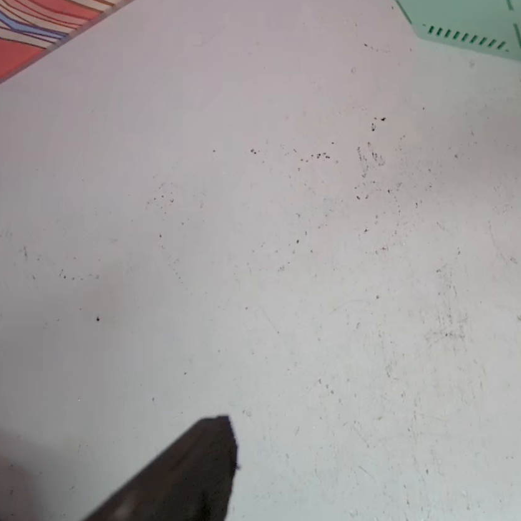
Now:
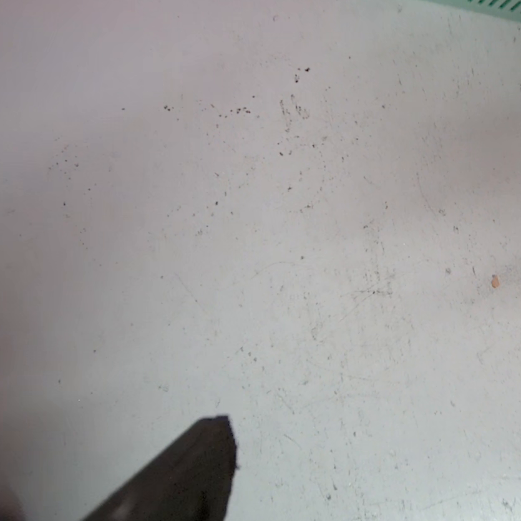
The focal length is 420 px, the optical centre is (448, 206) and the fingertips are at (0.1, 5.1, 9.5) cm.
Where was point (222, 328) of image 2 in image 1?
[301, 359]
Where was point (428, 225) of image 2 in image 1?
[499, 272]
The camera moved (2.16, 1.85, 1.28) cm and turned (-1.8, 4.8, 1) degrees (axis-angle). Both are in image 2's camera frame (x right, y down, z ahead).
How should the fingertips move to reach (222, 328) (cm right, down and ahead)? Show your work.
In image 1: (301, 359)
Lens distortion: small
With the camera's turn undone = (301, 359) rotated by (1.8, -4.8, -1) degrees = (265, 352)
Disparity in x = 265 - 222 = 43 px
Pixels from centre = 265 - 448 = -183 px
Depth = (focal length * move right - pixels from centre * move ahead) / disparity = (420 * 2.16 - (-183) * 1.28) / 43 = (907.2 - (-234.24)) / 43 = 1141.44 / 43 = 26.5 cm
Right of the camera: about -14.2 cm
Down from the camera: about 7.2 cm
From the fingertips = (right, down, depth) - fingertips = (-14.2, 7.2, 26.5) - (0.1, 5.1, 9.5) = (-14.3, 2.1, 17.0) cm
Between the fingers? no
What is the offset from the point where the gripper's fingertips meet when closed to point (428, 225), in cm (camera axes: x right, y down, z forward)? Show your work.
In image 1: (499, 272)
Lens distortion: small
With the camera's turn undone = (499, 272) rotated by (1.8, -4.8, -1) degrees = (464, 258)
Disparity in x = 464 - 428 = 36 px
Pixels from centre = 464 - 448 = 16 px
Depth = (focal length * move right - pixels from centre * move ahead) / disparity = (420 * 2.16 - 16 * 1.28) / 36 = (907.2 - 20.48) / 36 = 886.72 / 36 = 24.6 cm
Right of the camera = (x - centre x) * depth / focal length = (428 - 448) * 24.6 / 420 = -1.2 cm
Down from the camera = (y - centre y) * depth / focal length = (225 - 206) * 24.6 / 420 = 1.1 cm
From the fingertips = (right, down, depth) - fingertips = (-1.2, 1.1, 24.6) - (0.1, 5.1, 9.5) = (-1.3, -4.0, 15.1) cm
Between the fingers? no
